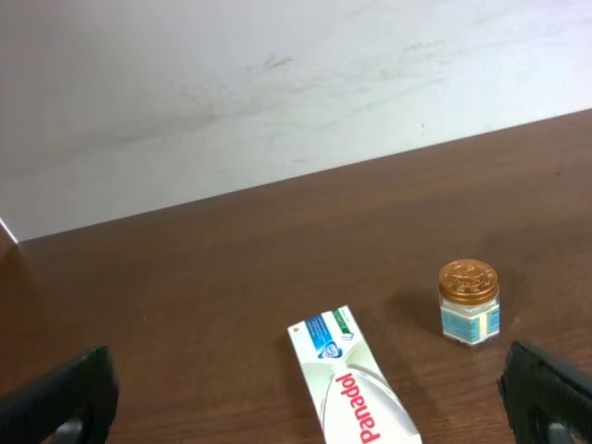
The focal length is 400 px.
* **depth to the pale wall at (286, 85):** 57.6cm
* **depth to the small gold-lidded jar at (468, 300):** 26.4cm
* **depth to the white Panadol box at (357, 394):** 24.5cm
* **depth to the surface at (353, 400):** 24.2cm
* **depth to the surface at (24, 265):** 62.5cm
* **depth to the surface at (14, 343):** 45.0cm
